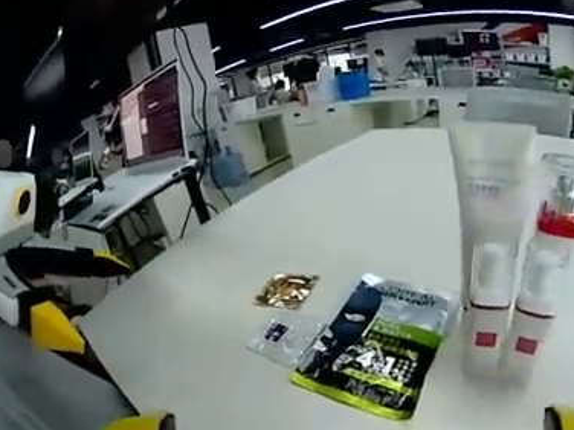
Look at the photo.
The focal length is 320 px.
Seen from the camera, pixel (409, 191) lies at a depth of 568mm.
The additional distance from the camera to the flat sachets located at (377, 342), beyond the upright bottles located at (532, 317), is 119mm.
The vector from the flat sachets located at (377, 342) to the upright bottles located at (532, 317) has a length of 148mm.
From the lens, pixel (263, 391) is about 257mm away.
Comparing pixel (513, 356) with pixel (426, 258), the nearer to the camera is pixel (513, 356).
